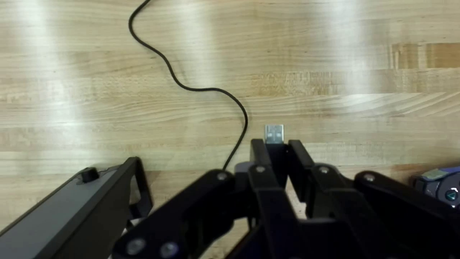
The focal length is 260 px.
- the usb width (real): 1.2 centimeters
